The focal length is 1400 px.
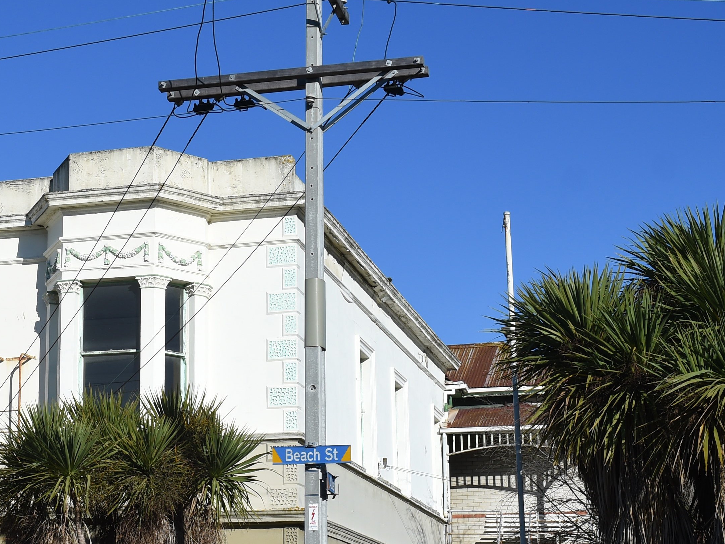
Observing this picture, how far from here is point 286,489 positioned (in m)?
18.2

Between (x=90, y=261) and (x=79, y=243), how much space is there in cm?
32

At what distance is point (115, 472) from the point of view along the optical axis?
14.3 meters

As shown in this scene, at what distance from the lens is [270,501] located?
18.1 meters

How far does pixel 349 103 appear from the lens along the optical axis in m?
12.5

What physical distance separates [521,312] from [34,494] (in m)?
5.37

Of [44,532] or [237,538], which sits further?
[237,538]

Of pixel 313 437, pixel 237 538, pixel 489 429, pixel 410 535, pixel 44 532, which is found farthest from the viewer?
pixel 489 429

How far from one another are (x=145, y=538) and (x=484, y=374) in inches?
785

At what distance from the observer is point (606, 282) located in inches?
546

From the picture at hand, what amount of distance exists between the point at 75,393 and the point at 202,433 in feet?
14.5

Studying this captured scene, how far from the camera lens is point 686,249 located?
45.8 ft

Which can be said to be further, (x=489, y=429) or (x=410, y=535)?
(x=489, y=429)

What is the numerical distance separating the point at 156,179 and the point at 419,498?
33.2 ft

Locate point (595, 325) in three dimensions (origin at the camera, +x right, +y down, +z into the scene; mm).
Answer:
(2159, 506, 13406)

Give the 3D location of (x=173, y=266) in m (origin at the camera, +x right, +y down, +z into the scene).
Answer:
(-2.59, -0.08, 19.00)

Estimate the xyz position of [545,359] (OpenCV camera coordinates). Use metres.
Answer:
(1.77, 0.86, 13.88)

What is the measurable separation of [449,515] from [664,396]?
1755 centimetres

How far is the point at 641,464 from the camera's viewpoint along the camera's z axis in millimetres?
13216

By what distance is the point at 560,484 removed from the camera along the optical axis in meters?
30.5

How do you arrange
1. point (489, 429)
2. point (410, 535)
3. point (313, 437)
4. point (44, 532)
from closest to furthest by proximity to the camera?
1. point (313, 437)
2. point (44, 532)
3. point (410, 535)
4. point (489, 429)

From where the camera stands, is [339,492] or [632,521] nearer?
[632,521]

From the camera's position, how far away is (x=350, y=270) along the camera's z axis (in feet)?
72.1
